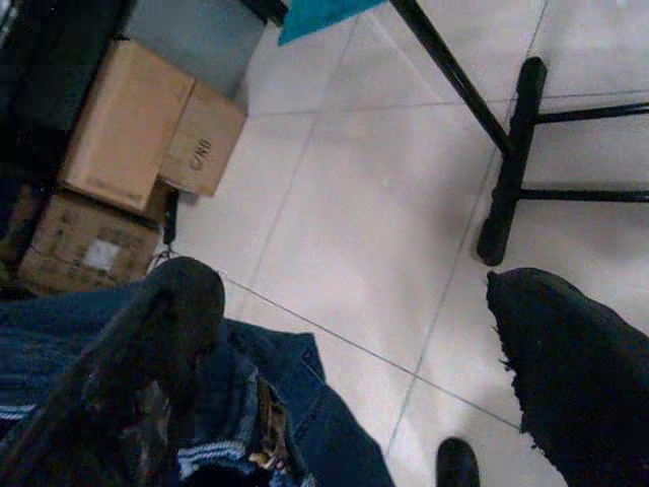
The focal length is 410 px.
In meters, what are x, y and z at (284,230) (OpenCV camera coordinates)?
(-0.113, -0.021, 1.156)

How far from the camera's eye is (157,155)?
1.39 meters

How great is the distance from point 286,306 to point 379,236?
314mm

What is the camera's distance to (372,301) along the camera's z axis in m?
0.87

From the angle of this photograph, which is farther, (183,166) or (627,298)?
(183,166)

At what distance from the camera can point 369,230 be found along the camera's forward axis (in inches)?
36.93

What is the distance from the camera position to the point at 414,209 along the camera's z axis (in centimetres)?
87.1

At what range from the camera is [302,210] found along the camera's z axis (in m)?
1.13

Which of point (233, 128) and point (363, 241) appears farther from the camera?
point (233, 128)

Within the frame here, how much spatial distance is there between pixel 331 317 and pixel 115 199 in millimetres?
881

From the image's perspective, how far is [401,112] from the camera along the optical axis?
98.4 centimetres

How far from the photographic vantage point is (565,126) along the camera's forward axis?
2.315ft

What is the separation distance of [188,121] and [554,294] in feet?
4.92

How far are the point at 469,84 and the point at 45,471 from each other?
0.62 meters

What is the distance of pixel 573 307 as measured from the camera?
0.07 metres

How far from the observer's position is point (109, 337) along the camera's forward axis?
69mm

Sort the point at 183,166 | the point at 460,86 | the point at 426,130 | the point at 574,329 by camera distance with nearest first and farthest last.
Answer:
the point at 574,329 < the point at 460,86 < the point at 426,130 < the point at 183,166

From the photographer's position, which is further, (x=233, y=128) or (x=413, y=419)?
(x=233, y=128)

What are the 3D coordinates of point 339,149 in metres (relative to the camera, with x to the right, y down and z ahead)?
(0.041, -0.240, 1.100)

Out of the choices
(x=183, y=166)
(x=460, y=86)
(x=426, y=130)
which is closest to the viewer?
(x=460, y=86)

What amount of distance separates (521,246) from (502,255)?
0.114ft

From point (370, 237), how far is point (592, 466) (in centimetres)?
86.6

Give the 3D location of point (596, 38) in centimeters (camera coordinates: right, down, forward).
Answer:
(48.2, -35.3, 71.1)
